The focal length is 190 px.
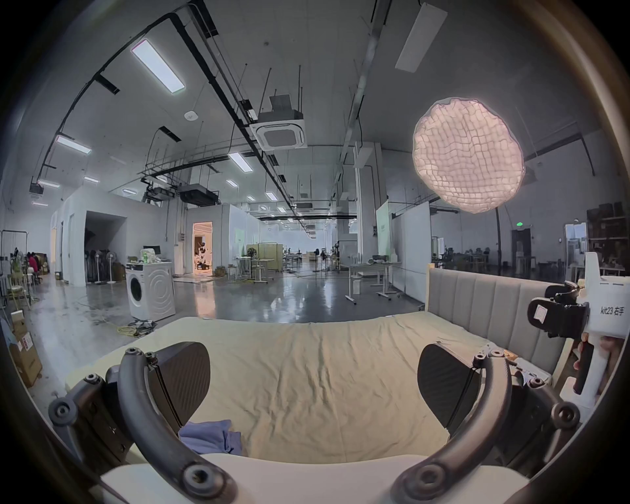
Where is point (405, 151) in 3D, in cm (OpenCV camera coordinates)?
(383.6, -430.1, 658.6)

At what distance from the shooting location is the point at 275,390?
1.802ft

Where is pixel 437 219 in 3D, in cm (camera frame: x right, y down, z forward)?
(671.2, -181.2, 873.1)

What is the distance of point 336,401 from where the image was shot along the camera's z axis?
1.632 feet

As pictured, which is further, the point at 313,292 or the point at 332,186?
the point at 332,186

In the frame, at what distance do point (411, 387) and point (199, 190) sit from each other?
307.76 inches

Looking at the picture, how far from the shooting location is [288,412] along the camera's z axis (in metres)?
0.443

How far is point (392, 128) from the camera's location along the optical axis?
5.199 m

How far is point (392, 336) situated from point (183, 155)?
8.971m

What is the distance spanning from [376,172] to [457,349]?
6.968 meters

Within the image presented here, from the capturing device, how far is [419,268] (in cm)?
306.5

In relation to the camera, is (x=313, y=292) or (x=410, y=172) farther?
(x=410, y=172)

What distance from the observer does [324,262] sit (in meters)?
7.691

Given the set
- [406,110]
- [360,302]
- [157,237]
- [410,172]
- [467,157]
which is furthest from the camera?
[410,172]

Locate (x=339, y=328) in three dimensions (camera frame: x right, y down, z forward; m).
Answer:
(0.158, 0.499, 1.152)

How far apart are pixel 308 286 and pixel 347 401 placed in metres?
4.895

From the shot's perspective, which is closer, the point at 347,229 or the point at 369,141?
the point at 369,141

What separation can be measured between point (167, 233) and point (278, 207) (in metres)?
5.156

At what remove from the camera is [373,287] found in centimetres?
482.9

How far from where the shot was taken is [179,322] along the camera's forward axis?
3.644 ft

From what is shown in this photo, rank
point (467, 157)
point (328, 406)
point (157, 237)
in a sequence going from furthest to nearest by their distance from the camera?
point (157, 237) > point (467, 157) > point (328, 406)

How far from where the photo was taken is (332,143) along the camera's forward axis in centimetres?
651.1

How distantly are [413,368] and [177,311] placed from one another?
3444 mm
